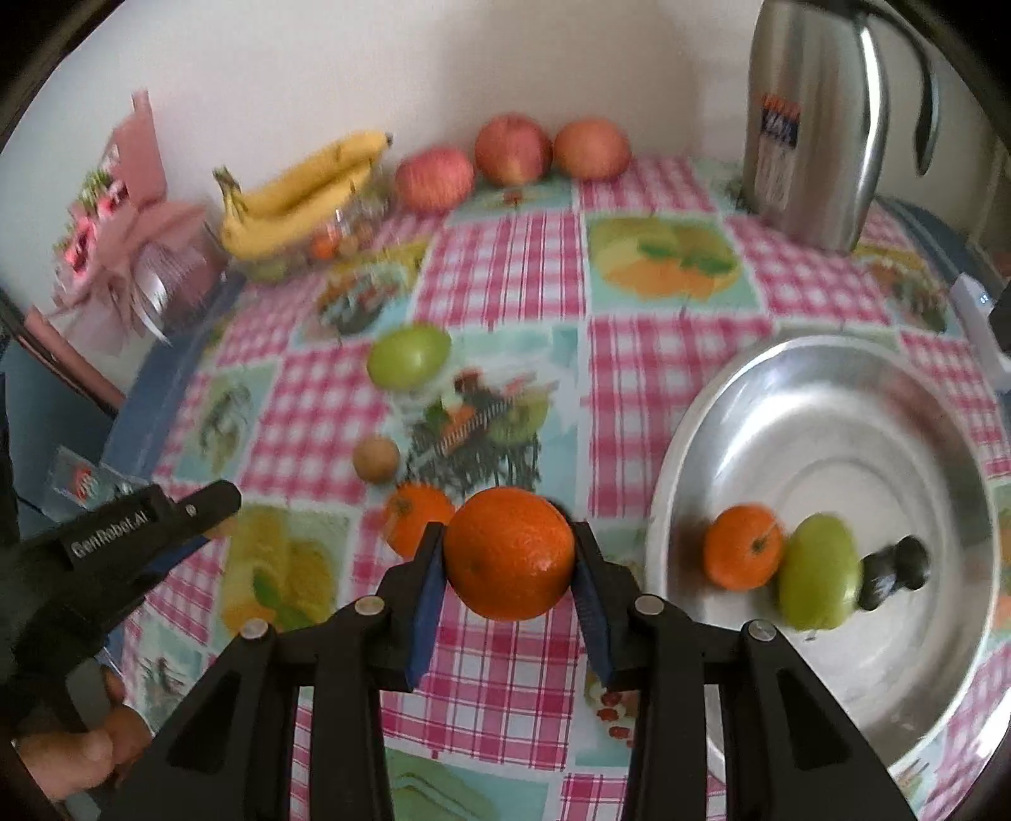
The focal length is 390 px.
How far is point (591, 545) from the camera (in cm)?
10.3
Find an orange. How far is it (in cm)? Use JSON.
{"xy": [507, 545], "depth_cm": 9.9}
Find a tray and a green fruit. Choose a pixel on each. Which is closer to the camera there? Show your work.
Tray: pixel (805, 425), depth ≈ 16.4 cm
Green fruit: pixel (405, 357), depth ≈ 21.5 cm
Comparison: 16.4 < 21.5
Closer: tray
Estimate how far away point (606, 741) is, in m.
0.128
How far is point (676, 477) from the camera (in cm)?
14.4
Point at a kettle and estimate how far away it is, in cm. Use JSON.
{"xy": [795, 197], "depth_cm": 19.9}
